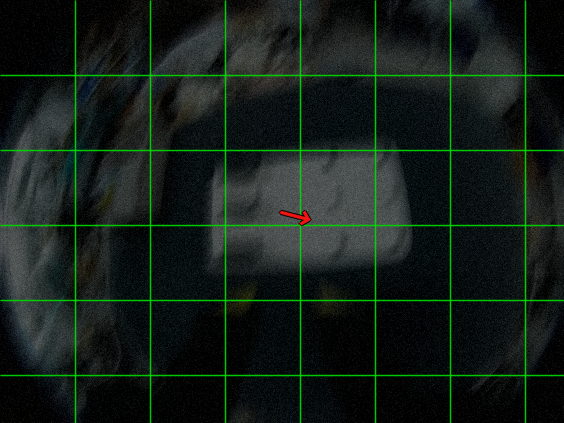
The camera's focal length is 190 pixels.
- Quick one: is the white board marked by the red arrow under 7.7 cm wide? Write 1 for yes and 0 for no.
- 0
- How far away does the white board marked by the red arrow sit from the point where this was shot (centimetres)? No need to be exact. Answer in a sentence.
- In this image, the depth of the white board marked by the red arrow is roughly 25 cm.
